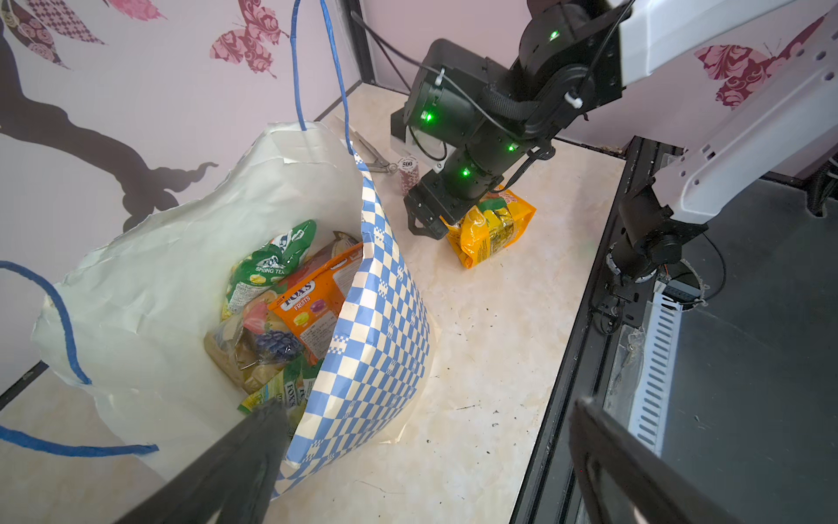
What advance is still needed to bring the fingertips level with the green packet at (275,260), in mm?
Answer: 264 mm.
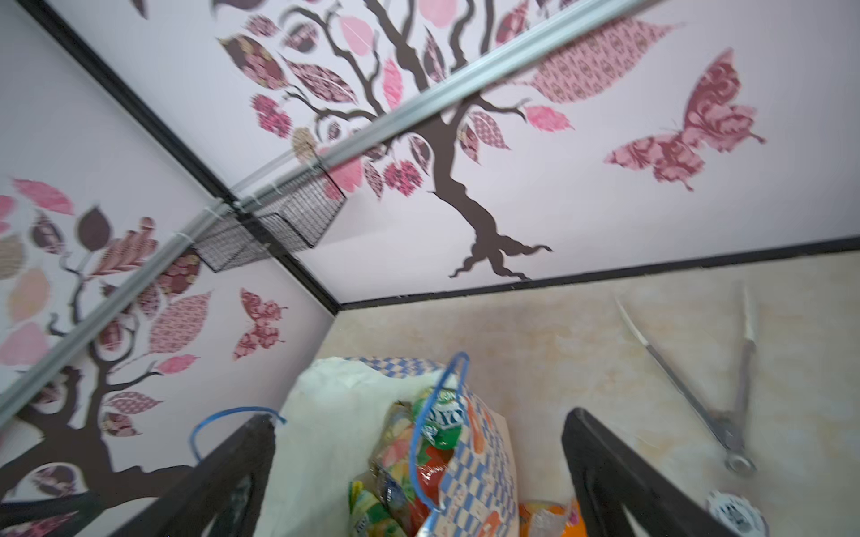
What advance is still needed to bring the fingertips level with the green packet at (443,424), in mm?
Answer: 204 mm.
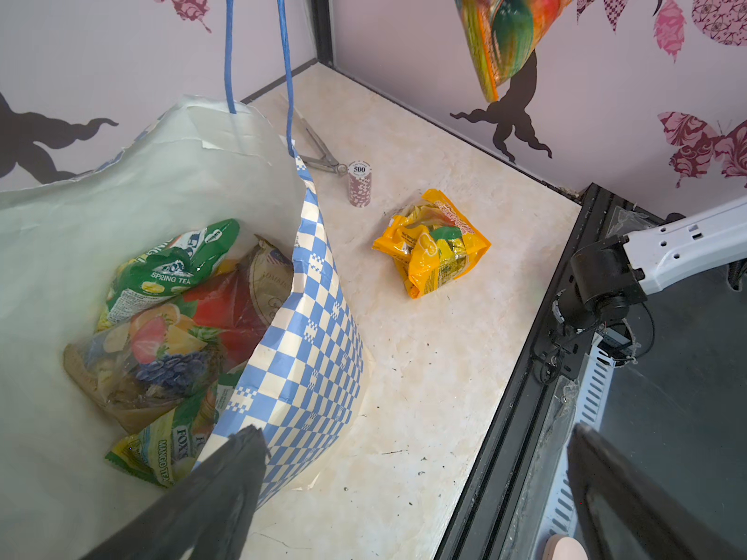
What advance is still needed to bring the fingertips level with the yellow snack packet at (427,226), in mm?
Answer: 366 mm.
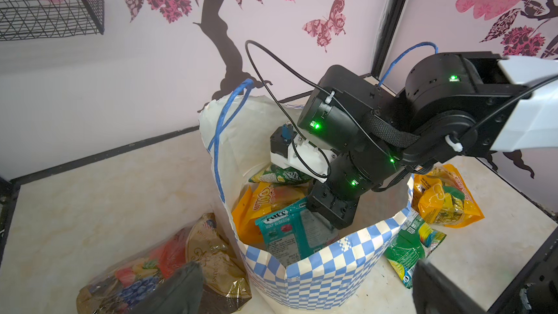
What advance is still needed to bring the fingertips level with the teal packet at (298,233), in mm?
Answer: 202 mm.
